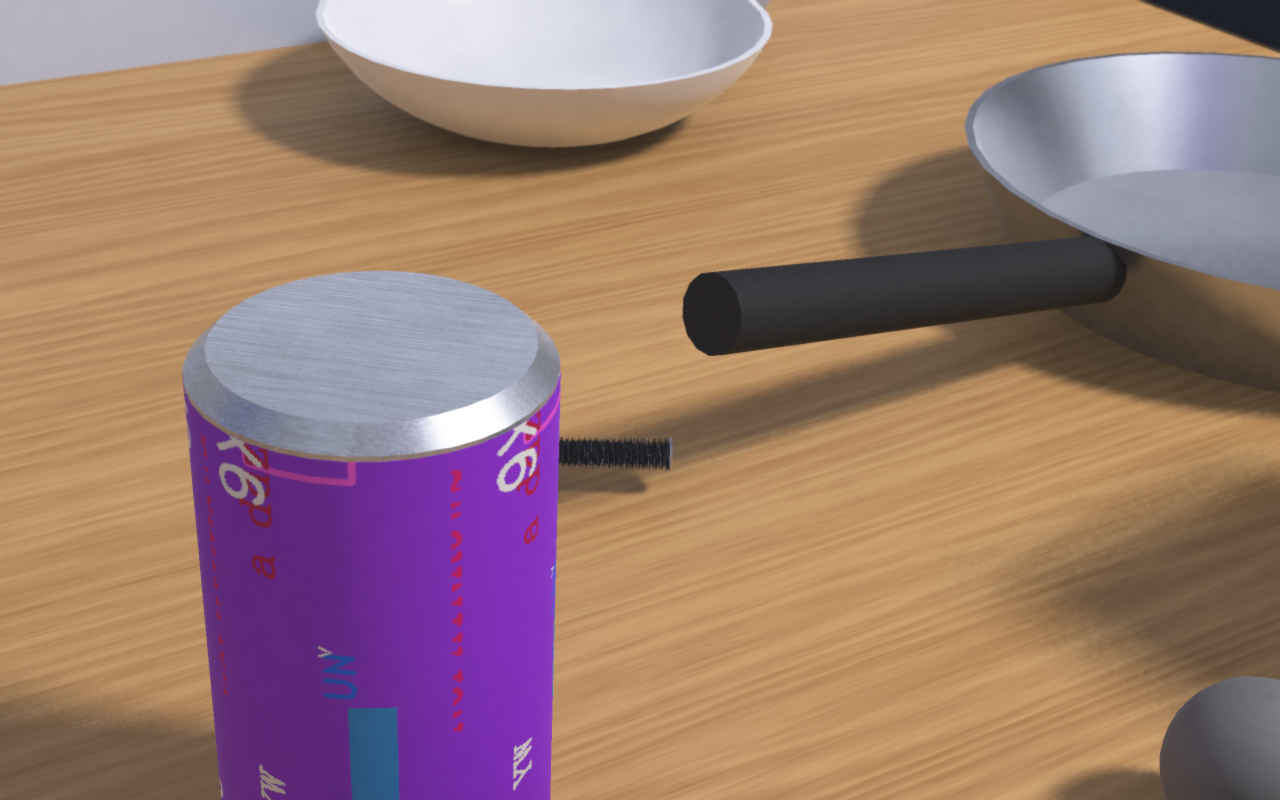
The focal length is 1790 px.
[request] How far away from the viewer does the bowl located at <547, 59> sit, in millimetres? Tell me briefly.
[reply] The bowl located at <547, 59> sits about 816 mm away.
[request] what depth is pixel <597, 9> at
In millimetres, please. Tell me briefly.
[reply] Somewhere near 827 mm.
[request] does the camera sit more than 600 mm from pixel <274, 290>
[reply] no
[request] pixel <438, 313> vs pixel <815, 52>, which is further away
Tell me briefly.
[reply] Pixel <815, 52>, by depth.
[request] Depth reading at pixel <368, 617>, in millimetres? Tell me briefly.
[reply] It's 303 mm away.
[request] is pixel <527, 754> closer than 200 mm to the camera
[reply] no
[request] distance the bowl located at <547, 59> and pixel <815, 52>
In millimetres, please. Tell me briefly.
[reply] They're about 134 mm apart.
